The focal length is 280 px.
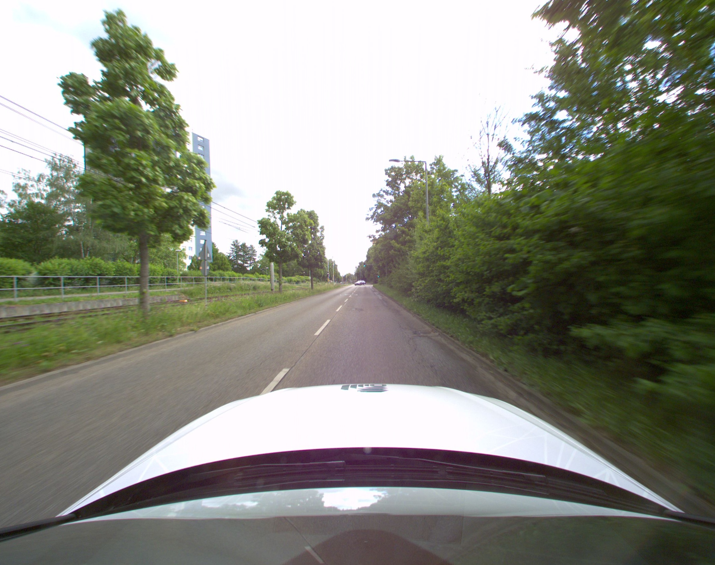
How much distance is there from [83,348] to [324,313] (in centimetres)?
828

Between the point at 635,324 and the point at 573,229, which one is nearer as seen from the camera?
the point at 635,324

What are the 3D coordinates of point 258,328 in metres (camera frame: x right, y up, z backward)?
(-3.22, -1.48, -9.12)

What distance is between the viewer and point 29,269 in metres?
16.7

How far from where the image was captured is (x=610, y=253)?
10.3 ft

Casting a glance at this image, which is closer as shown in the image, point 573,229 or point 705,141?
point 705,141

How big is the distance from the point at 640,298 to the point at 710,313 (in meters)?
0.89

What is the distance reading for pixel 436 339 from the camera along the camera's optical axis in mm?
7052

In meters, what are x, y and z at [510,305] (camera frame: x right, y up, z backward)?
(2.48, -0.37, -4.50)

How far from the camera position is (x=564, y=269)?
10.3ft

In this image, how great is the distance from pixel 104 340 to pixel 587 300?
8.76 m

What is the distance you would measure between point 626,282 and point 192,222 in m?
10.4

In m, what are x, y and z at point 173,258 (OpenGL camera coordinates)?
(-33.52, 4.28, -50.77)

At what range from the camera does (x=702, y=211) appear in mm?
2591

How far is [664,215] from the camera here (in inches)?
99.6

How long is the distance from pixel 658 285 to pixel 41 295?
26.3 metres

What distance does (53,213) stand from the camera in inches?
1676

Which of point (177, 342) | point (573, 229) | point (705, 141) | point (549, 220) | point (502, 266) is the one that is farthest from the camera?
point (177, 342)

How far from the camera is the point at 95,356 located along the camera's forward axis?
5.40m

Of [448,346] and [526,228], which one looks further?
[448,346]

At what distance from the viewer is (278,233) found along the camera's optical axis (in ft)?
66.6

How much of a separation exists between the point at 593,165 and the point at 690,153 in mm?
1183

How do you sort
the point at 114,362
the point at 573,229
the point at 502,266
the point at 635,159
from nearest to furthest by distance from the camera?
the point at 635,159 < the point at 573,229 < the point at 502,266 < the point at 114,362
